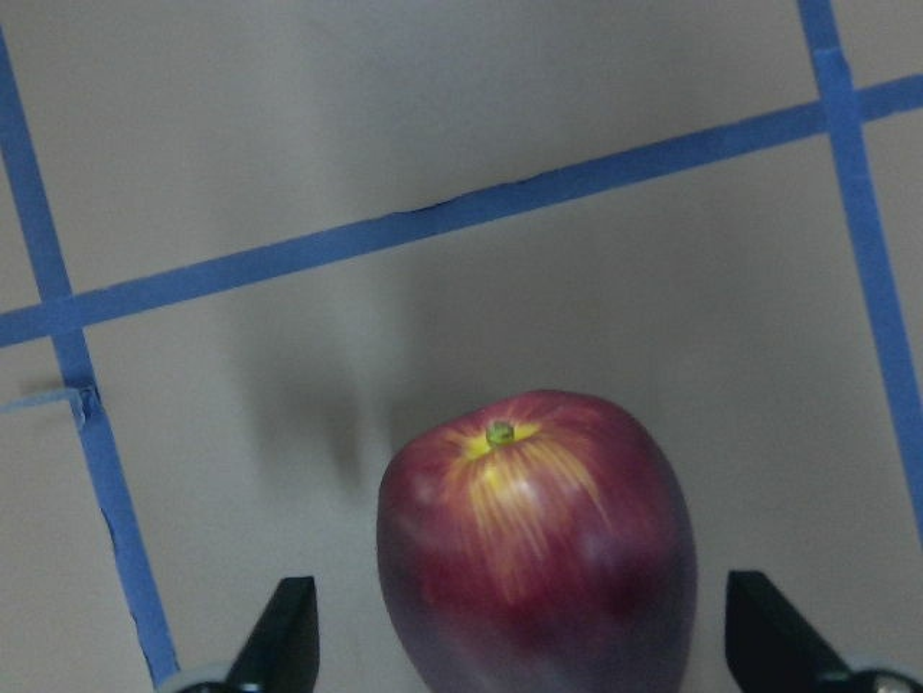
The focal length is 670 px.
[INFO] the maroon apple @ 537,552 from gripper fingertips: 11 millimeters.
